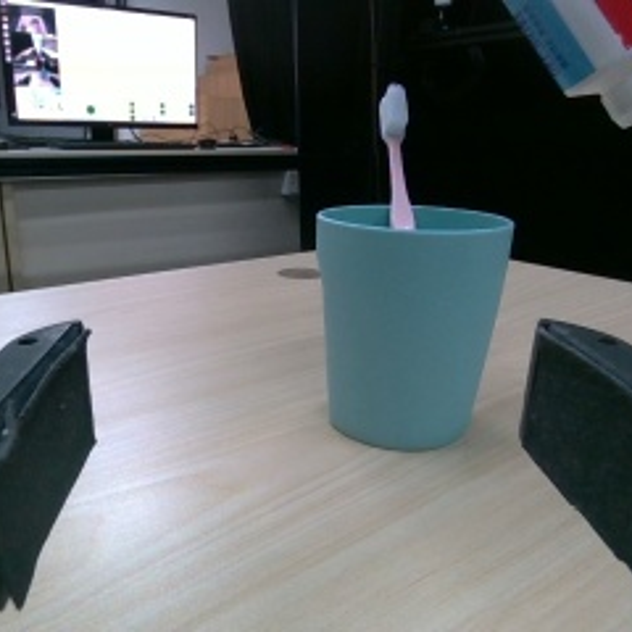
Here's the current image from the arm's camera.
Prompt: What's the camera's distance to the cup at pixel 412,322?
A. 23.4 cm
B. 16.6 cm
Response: A

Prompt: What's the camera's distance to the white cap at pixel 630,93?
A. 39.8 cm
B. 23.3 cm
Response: B

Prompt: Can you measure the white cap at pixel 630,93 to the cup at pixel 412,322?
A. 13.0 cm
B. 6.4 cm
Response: A

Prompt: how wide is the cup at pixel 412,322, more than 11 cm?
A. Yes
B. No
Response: B

